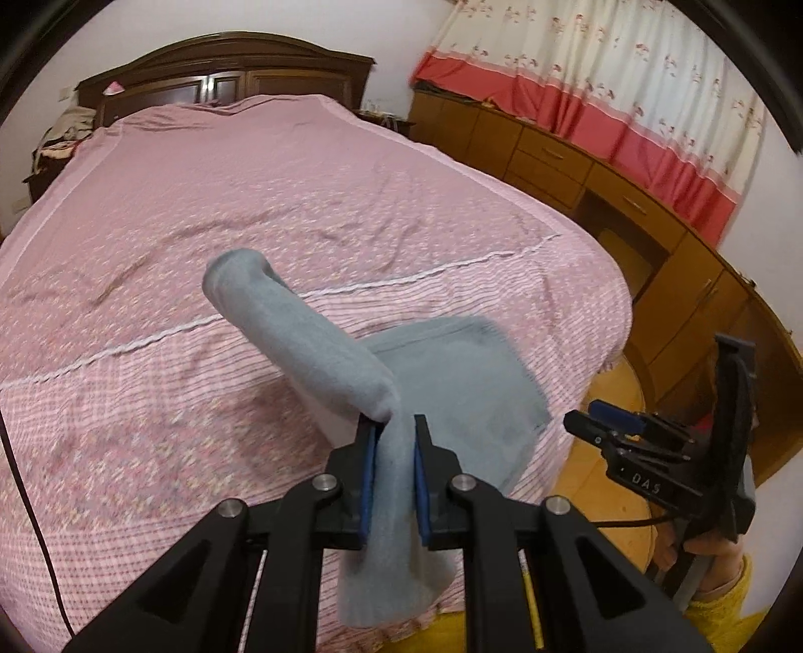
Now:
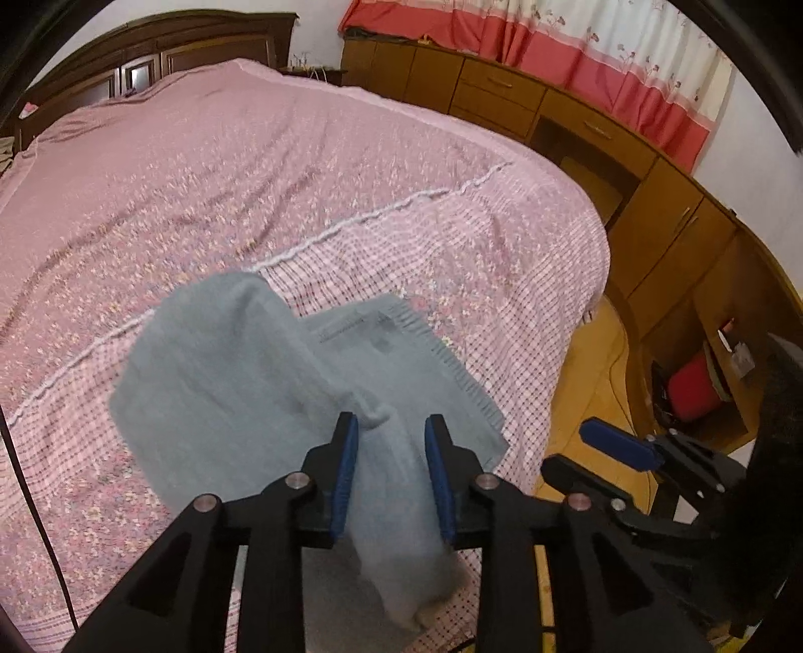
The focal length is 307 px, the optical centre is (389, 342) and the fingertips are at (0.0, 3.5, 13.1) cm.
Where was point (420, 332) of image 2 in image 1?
[502, 340]
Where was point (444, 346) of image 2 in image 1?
[515, 351]
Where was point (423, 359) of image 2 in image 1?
[504, 356]
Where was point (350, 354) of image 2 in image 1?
[456, 346]
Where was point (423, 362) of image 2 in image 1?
[504, 358]
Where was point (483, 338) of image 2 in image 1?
[535, 356]
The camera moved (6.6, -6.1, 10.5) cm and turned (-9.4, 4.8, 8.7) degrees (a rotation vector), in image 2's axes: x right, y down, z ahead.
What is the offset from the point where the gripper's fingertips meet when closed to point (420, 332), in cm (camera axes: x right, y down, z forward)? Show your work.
Match in image 1: (502, 340)
Lens distortion: small
Corrected for the turn = (502, 340) rotated by (9.4, -4.8, -8.7) degrees = (470, 275)
Shift in y = 275 - 332 = -57 px
Pixels from centre = 275 - 342 = -67 px
Depth = (focal length * move down - pixels from centre * move ahead) / shift = (307 * (-6.1) - (-67) * 10.5) / (-57) = (-1872.7 - (-703.5)) / (-57) = -1169.2 / (-57) = 20.5 cm
Right of the camera = (x - centre x) * depth / focal length = (420 - 389) * 20.5 / 307 = 2.1 cm
Down from the camera = (y - centre y) * depth / focal length = (332 - 342) * 20.5 / 307 = -0.7 cm
From the fingertips = (right, down, depth) - fingertips = (2.1, -0.7, 20.5) - (0.0, 3.5, 13.1) = (2.1, -4.2, 7.4) cm
Between the fingers? no
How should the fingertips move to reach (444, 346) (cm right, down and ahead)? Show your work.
Match in image 1: (515, 351)
Lens distortion: small
Corrected for the turn = (515, 351) rotated by (9.4, -4.8, -8.7) degrees = (484, 284)
Shift in y = 284 - 346 = -62 px
Pixels from centre = 284 - 342 = -58 px
Depth = (focal length * move down - pixels from centre * move ahead) / shift = (307 * (-6.1) - (-58) * 10.5) / (-62) = (-1872.7 - (-609)) / (-62) = -1263.7 / (-62) = 20.4 cm
Right of the camera = (x - centre x) * depth / focal length = (444 - 389) * 20.4 / 307 = 3.7 cm
Down from the camera = (y - centre y) * depth / focal length = (346 - 342) * 20.4 / 307 = 0.3 cm
From the fingertips = (right, down, depth) - fingertips = (3.7, 0.3, 20.4) - (0.0, 3.5, 13.1) = (3.7, -3.2, 7.3) cm
Between the fingers? no
